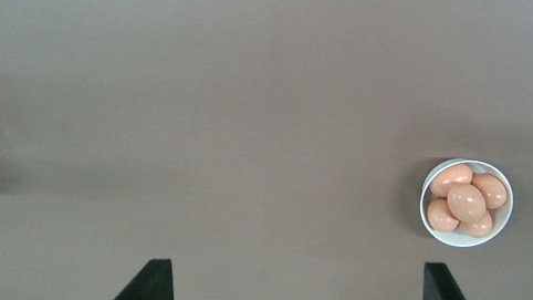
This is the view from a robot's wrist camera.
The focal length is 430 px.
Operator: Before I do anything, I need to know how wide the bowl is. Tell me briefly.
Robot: About 11.9 cm, judging by the image.
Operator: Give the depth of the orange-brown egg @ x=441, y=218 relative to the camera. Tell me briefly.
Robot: The camera is 54.3 cm from the orange-brown egg @ x=441, y=218.
